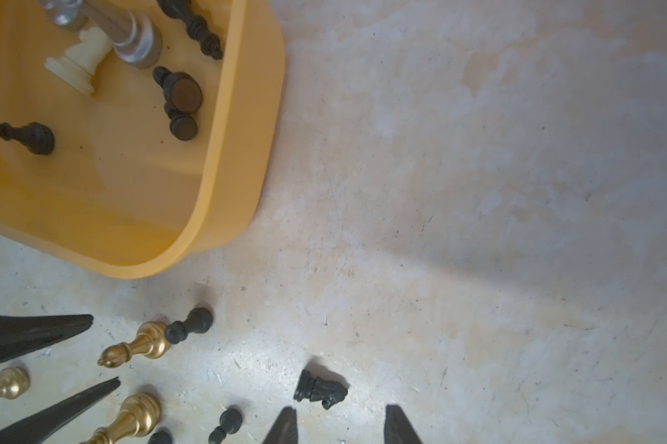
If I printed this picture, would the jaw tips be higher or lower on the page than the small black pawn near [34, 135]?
Lower
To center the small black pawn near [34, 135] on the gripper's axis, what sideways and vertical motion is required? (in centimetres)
Left 21.9 centimetres, up 6.7 centimetres
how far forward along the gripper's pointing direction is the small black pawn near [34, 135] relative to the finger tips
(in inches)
Roughly 5.7 inches
